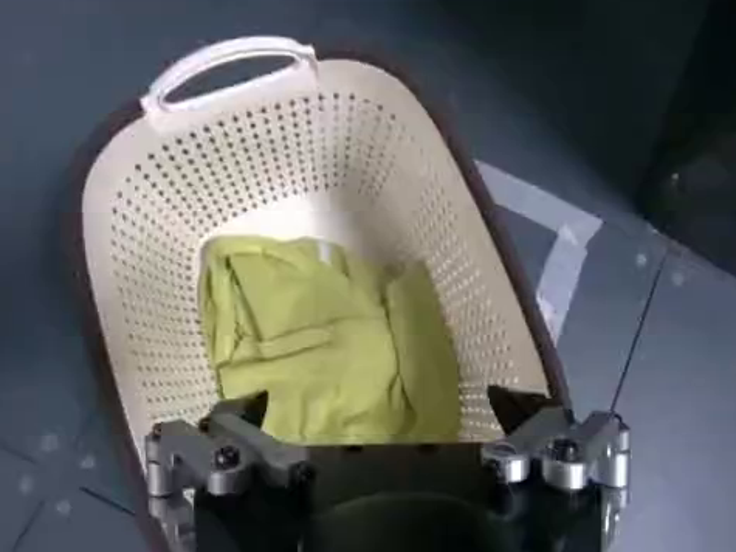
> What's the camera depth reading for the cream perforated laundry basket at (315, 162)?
56.0 centimeters
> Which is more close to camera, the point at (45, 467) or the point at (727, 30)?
the point at (45, 467)
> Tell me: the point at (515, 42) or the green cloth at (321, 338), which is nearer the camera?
the green cloth at (321, 338)
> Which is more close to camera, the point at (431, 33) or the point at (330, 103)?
the point at (330, 103)
